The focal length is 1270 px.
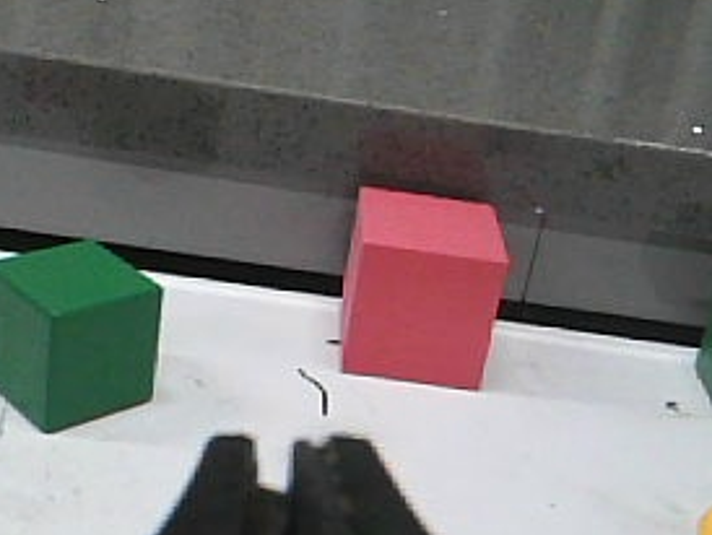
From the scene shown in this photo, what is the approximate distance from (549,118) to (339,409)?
172 mm

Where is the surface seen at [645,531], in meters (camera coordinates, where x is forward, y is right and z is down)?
(0.464, 0.103, 0.094)

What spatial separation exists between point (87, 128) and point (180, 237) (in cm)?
6.7

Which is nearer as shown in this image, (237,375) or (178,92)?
(237,375)

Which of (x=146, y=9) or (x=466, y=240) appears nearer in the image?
(x=466, y=240)

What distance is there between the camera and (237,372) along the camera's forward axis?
0.517m

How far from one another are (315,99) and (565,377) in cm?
16.3

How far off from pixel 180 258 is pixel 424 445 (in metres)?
0.168

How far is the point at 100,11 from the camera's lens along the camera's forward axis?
24.47 inches

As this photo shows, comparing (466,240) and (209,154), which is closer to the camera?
(466,240)

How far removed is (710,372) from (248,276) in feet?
0.697

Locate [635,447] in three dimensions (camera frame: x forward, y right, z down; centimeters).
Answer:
(51.5, 11.1, 7.2)

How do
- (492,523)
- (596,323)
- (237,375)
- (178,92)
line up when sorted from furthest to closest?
(596,323), (178,92), (237,375), (492,523)

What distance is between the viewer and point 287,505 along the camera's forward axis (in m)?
0.120

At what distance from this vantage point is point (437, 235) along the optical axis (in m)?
0.525

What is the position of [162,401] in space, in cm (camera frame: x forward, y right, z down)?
(48.8, -7.4, 5.1)

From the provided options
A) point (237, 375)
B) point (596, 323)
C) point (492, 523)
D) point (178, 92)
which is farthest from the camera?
point (596, 323)

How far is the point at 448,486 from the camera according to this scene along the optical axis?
46.9cm

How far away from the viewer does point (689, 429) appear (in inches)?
21.15

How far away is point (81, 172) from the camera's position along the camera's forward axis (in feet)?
1.883

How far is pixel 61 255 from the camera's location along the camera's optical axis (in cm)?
47.7

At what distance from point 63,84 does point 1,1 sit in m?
0.090

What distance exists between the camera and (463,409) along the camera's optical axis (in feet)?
1.713
